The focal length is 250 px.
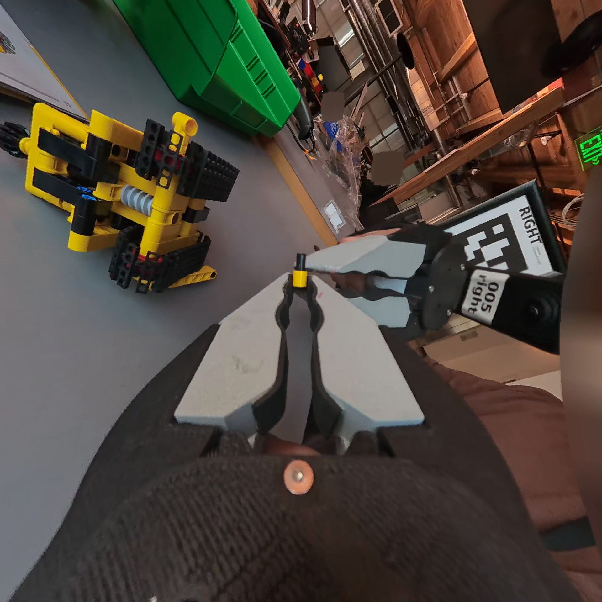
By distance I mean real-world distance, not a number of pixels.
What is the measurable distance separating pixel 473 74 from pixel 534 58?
1967 mm

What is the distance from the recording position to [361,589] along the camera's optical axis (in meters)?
0.04

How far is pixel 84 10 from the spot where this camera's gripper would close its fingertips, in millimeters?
303

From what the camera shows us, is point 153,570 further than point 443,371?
No

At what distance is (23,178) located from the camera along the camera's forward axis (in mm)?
119

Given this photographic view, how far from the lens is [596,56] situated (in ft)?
7.88

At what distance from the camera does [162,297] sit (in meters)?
0.15

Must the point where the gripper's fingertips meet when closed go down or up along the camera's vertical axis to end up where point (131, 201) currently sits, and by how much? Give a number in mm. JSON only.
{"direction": "up", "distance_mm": 31}

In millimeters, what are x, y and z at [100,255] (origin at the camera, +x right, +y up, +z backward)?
(-105, 24, -133)

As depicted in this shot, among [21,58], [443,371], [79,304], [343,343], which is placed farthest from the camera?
[443,371]

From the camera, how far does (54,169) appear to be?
0.11m

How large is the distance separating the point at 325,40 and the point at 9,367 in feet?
15.61

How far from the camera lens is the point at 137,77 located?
0.774 feet

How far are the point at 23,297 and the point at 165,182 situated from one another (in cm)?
7.2

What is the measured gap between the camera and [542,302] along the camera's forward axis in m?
0.16

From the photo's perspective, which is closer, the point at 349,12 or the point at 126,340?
the point at 126,340

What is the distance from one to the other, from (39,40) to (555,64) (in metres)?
4.35

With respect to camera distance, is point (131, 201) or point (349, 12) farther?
point (349, 12)

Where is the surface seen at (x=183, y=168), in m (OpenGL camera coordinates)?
(-0.047, 0.053, -0.101)

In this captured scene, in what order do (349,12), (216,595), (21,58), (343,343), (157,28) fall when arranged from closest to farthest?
(216,595) → (343,343) → (21,58) → (157,28) → (349,12)

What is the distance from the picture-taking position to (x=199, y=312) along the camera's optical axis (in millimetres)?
171

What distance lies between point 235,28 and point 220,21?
0.777 ft

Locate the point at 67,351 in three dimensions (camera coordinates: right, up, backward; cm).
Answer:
(-9.6, -2.1, -10.4)

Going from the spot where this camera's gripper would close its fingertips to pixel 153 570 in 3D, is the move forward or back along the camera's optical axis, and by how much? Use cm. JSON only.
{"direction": "back", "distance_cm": 11.3}

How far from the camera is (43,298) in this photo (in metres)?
0.10

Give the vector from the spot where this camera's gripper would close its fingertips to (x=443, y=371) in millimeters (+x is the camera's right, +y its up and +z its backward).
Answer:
(223, -125, -242)

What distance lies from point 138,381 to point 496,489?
137 millimetres
